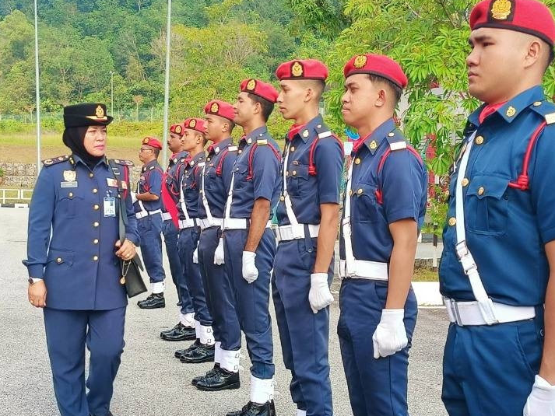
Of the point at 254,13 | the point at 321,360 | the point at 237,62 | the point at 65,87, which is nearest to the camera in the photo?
the point at 321,360

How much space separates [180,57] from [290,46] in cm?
610

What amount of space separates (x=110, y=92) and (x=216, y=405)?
3978 centimetres

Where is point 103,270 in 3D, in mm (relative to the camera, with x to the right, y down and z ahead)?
(-1099, 399, 4669)

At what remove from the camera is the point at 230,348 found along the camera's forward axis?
6060 mm

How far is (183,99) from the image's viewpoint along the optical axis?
92.1ft

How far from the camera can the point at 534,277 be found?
7.20 ft

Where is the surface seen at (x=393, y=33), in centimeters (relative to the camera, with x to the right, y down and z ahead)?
(153, -231, 972)

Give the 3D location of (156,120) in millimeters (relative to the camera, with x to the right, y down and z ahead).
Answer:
(-6959, -5075, 42570)

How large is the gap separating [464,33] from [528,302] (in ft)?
22.7

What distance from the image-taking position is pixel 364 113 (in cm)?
358

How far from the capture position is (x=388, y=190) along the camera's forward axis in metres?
3.22

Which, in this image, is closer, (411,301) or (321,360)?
(411,301)

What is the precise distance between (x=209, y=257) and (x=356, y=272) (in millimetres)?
2970

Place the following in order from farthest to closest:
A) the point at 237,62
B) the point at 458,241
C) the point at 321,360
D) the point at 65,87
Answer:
the point at 65,87, the point at 237,62, the point at 321,360, the point at 458,241

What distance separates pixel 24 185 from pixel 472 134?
4073 cm

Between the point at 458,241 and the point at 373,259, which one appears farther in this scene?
the point at 373,259

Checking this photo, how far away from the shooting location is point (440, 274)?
2.46 metres

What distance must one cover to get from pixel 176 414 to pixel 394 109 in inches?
116

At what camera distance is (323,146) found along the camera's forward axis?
416 cm

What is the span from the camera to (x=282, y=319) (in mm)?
4277

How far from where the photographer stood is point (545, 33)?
2307mm

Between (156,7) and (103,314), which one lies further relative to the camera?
(156,7)
